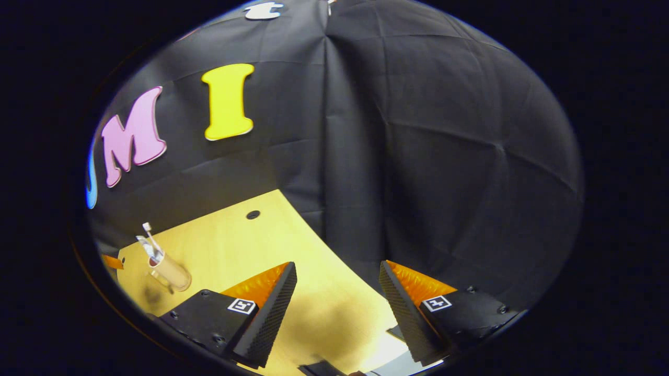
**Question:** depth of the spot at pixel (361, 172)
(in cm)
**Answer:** Relative to the camera, the spot at pixel (361, 172) sits at a depth of 60.6 centimetres.

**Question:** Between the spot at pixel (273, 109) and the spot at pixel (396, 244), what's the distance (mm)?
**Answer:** A string stretched from the spot at pixel (273, 109) to the spot at pixel (396, 244) would measure 744 millimetres.

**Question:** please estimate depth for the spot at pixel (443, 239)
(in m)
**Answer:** The spot at pixel (443, 239) sits 0.373 metres from the camera.

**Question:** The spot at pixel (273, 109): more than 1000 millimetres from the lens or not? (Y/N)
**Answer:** N.

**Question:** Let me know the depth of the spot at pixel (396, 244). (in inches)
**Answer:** The camera is separated from the spot at pixel (396, 244) by 23.7 inches.

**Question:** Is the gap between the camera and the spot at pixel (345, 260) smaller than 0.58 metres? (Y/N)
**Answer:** N.

